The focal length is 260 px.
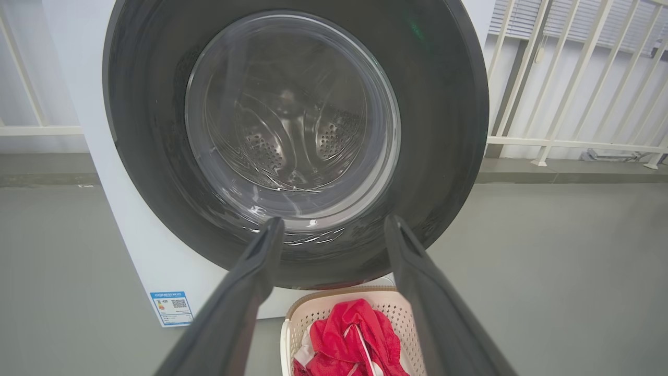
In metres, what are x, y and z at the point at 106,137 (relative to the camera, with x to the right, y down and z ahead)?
(-0.325, -0.065, 0.353)

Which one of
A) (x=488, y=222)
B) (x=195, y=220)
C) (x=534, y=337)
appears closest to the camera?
(x=195, y=220)

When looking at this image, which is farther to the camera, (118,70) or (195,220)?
(195,220)

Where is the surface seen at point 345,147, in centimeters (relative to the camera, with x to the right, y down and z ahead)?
(2.2, -6.1, 44.4)

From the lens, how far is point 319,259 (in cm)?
43.0

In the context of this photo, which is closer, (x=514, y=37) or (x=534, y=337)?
(x=534, y=337)

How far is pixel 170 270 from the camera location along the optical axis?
48.2 cm

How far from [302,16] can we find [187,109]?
205 millimetres

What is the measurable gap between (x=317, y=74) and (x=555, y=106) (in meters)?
1.531

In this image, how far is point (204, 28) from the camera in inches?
11.89

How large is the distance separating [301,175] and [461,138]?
270mm

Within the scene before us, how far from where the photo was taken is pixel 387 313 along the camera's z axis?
1.768 feet

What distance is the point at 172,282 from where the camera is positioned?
1.628 feet

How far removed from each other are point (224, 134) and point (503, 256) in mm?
945

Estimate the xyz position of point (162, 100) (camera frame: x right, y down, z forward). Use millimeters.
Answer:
(-228, -110, 332)

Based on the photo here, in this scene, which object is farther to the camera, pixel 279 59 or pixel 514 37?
pixel 514 37

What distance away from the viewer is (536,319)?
2.091 ft

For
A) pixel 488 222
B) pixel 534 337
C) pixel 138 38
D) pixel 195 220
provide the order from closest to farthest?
pixel 138 38 < pixel 195 220 < pixel 534 337 < pixel 488 222

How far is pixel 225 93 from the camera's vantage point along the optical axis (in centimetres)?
37.7

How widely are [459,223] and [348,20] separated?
934mm

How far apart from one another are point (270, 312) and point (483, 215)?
0.964 meters

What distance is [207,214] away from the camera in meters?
0.405

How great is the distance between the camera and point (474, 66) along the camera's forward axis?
266 mm
